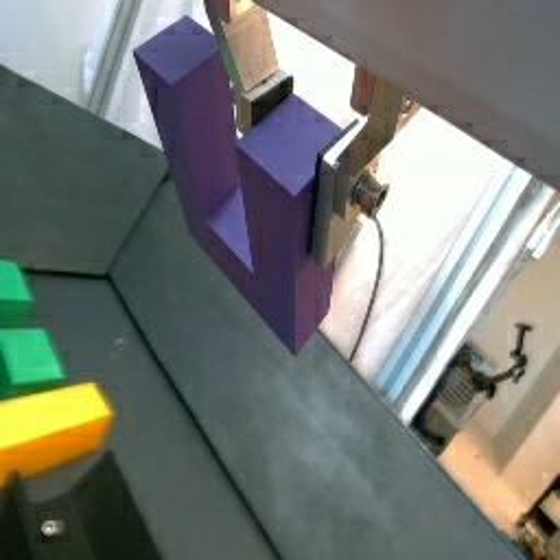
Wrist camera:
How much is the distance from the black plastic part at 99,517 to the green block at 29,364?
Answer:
approx. 13.7 cm
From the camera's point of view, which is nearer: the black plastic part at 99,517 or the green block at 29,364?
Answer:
the black plastic part
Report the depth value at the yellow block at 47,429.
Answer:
approx. 29.2 cm
